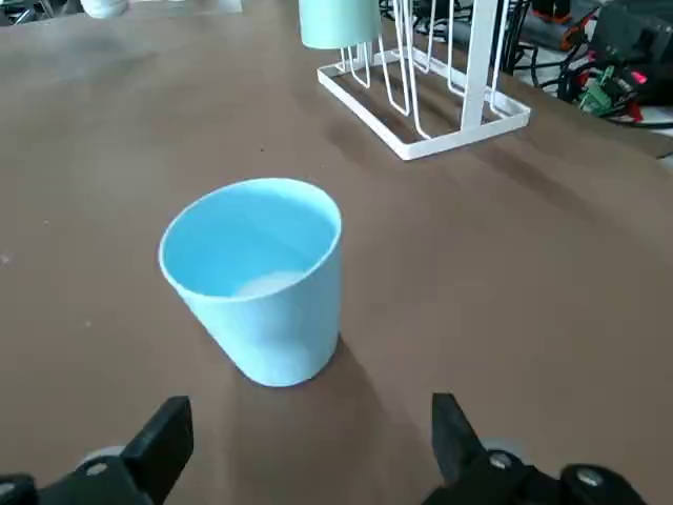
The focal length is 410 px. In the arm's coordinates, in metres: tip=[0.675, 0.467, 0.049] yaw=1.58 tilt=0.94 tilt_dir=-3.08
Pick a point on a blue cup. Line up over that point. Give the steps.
Blue cup: at (250, 255)
Spot straight below the gripper: (327, 443)
Error right in the image ≈ -0.038 m
Error up in the image ≈ 0.083 m
Image right, in the arm's axes = (cos(yaw), sin(yaw)) = (cos(1.58), sin(1.58)) = (-0.009, 1.000)
Image up, in the arm's axes = (-sin(yaw), cos(yaw)) = (-1.000, -0.009)
Move = error right · image right + error up · image up = -0.038 · (-0.009, 1.000) + 0.083 · (-1.000, -0.009) = (-0.083, -0.039) m
Target = tip + move = (0.675, 0.467) + (-0.083, -0.039) = (0.592, 0.428) m
Length of the move = √((-0.083)² + (-0.039)²) = 0.092 m
Lined up before the move (within 0.02 m)? 0.092 ≥ 0.02, so no
